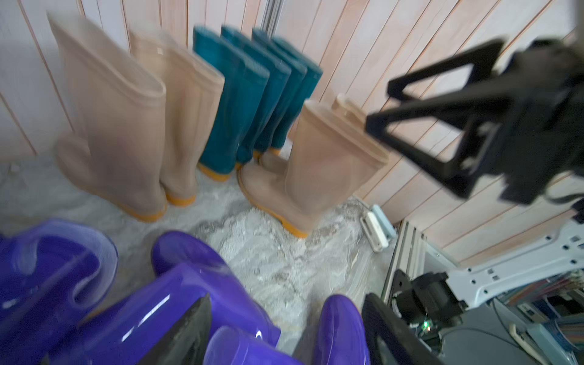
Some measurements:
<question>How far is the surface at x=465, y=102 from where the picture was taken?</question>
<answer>12.5 cm</answer>
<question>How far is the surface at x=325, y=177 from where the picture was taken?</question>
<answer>37.4 cm</answer>
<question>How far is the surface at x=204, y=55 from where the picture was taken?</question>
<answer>35.5 cm</answer>
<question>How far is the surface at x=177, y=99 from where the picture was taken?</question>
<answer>29.7 cm</answer>
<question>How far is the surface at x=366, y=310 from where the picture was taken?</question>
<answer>9.0 cm</answer>
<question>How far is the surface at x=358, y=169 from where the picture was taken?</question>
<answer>33.6 cm</answer>
